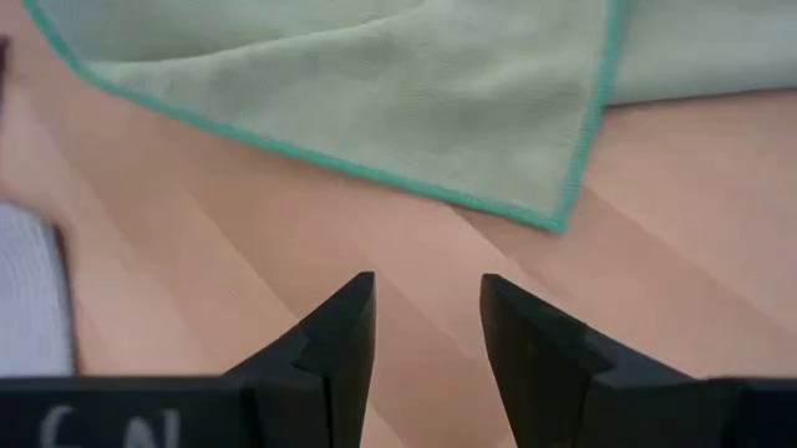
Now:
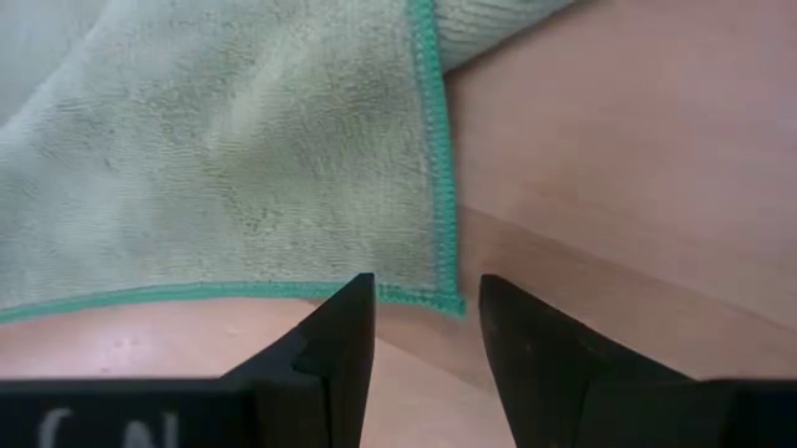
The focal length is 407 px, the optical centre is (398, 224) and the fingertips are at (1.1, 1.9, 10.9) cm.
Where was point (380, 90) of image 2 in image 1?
[567, 98]
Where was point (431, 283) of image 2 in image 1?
[547, 213]
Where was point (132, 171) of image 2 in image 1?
[389, 86]
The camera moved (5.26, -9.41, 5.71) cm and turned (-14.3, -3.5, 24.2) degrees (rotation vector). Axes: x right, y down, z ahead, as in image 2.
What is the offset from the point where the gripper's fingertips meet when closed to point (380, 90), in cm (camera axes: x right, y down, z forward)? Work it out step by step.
Same point in image 1: (567, 98)
Lens distortion: small
Corrected for the turn = (567, 98) rotated by (14.3, 3.5, -24.2) degrees = (521, -106)
Disparity in y = -106 - 90 = -196 px
Pixels from centre = -106 - 224 = -330 px
Depth = (focal length · move down - pixels from centre · move ahead) / disparity = (407 · (-9.41) - (-330) · 5.71) / (-196) = (-3829.87 - (-1884.3)) / (-196) = -1945.57 / (-196) = 9.9 cm
Right of the camera = (x - centre x) · depth / focal length = (380 - 398) · 9.9 / 407 = -0.4 cm
Down from the camera = (y - centre y) · depth / focal length = (90 - 224) · 9.9 / 407 = -3.3 cm
From the fingertips = (right, down, depth) - fingertips = (-0.4, -3.3, 9.9) - (1.1, 1.9, 10.9) = (-1.5, -5.2, -1.0) cm
Between the fingers? no
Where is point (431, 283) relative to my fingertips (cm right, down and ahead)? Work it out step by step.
Same point in image 1: (547, 213)
Lens distortion: small
Corrected for the turn = (547, 213) rotated by (14.3, 3.5, -24.2) degrees = (543, 38)
Disparity in y = 38 - 283 = -245 px
Pixels from centre = 38 - 224 = -186 px
Depth = (focal length · move down - pixels from centre · move ahead) / disparity = (407 · (-9.41) - (-186) · 5.71) / (-245) = (-3829.87 - (-1062.06)) / (-245) = -2767.81 / (-245) = 11.3 cm
Right of the camera = (x - centre x) · depth / focal length = (431 - 398) · 11.3 / 407 = 0.9 cm
Down from the camera = (y - centre y) · depth / focal length = (283 - 224) · 11.3 / 407 = 1.6 cm
From the fingertips = (right, down, depth) - fingertips = (0.9, 1.6, 11.3) - (1.1, 1.9, 10.9) = (-0.2, -0.3, 0.4) cm
Between the fingers? yes
